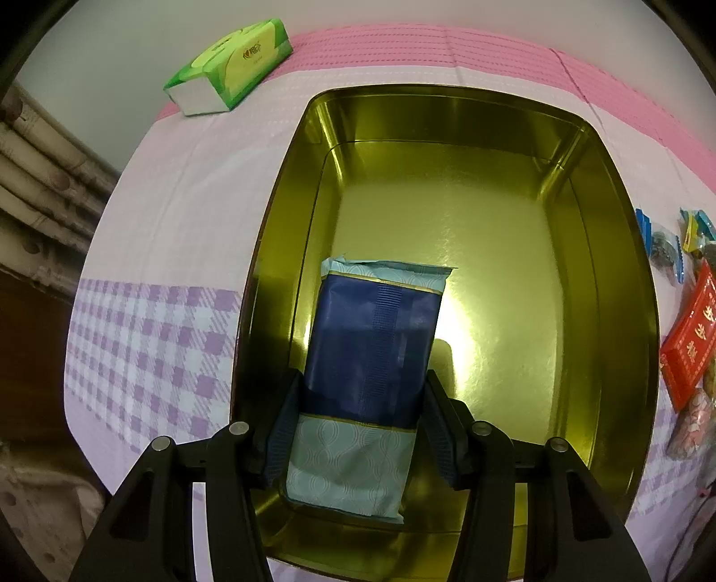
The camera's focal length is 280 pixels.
From the lens, point (570, 164) is about one hundred twenty-eight millimetres away.
Checking point (203, 188) against point (545, 128), the farther from the camera turns out to be point (203, 188).
The distance from the camera to point (193, 166) exceeds that to point (159, 295) by thirty-four millimetres.
